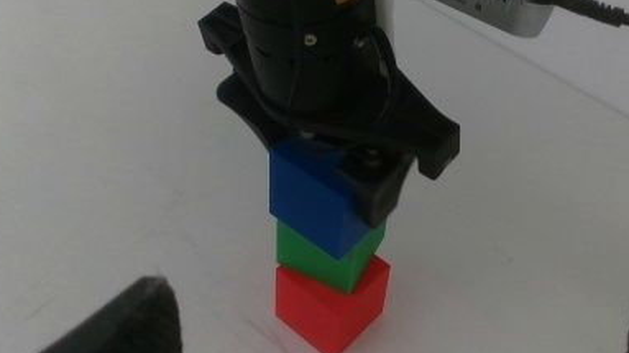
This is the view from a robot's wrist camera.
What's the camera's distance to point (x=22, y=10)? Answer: 0.693 meters
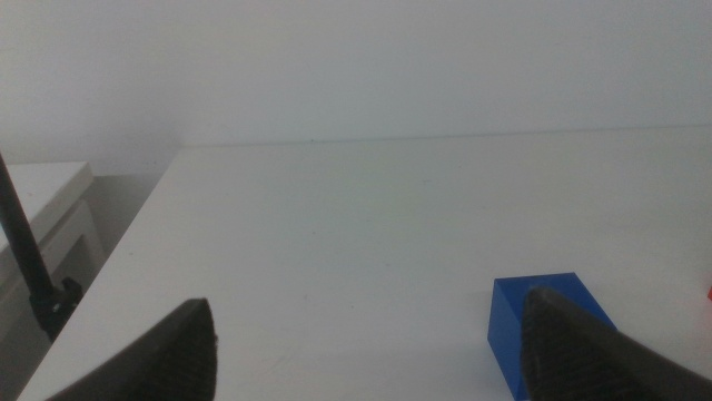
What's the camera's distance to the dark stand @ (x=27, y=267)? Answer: 0.425 meters
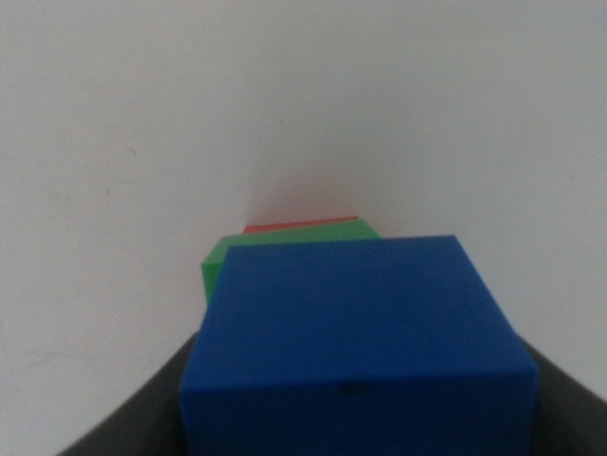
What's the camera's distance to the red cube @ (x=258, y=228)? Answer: 0.246 meters
